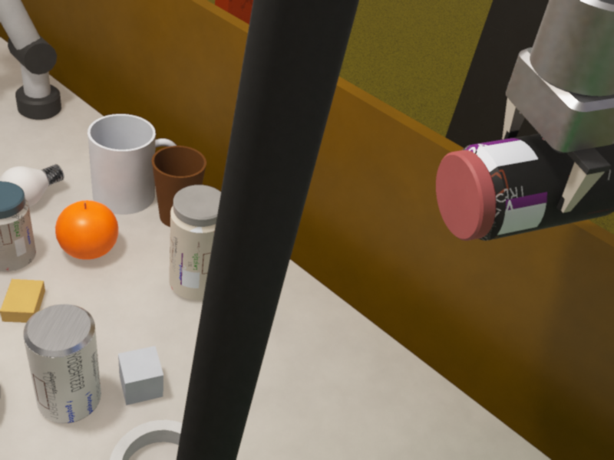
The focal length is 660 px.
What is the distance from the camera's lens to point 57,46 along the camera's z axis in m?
1.27

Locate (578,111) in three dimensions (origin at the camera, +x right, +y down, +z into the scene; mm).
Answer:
(190, -83, 466)

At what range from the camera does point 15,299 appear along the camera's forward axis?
78.8 centimetres

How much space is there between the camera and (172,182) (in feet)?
2.90

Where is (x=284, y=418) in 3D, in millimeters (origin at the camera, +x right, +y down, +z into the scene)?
(-25, 213, 746)

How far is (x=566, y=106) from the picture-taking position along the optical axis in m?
0.47

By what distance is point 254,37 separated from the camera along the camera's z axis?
263 millimetres

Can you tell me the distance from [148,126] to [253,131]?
2.287ft

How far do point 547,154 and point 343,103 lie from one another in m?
0.34

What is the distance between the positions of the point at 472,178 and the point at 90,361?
16.10 inches

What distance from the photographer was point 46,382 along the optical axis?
65.0 cm

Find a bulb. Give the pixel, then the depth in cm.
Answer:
[34,180], 90.8 cm

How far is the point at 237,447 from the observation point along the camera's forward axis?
43.9cm

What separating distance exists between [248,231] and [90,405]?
477 mm

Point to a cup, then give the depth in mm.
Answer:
(176, 166), 945 mm

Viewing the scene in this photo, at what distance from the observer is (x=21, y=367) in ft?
2.44

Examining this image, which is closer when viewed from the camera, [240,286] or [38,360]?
[240,286]

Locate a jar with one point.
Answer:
[192, 239]

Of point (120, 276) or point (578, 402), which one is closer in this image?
point (578, 402)

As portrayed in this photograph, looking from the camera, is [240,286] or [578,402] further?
[578,402]
